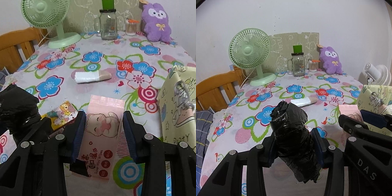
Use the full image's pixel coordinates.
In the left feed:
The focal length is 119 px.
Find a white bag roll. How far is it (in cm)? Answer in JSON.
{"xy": [91, 76], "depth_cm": 29.3}
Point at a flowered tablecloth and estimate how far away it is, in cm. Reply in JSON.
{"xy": [105, 60], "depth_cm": 37.6}
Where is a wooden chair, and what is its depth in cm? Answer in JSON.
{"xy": [6, 49], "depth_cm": 65.5}
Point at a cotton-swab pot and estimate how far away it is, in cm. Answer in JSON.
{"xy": [132, 27], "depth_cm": 51.2}
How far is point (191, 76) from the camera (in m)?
0.166
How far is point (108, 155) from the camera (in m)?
0.100
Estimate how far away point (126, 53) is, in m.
0.408
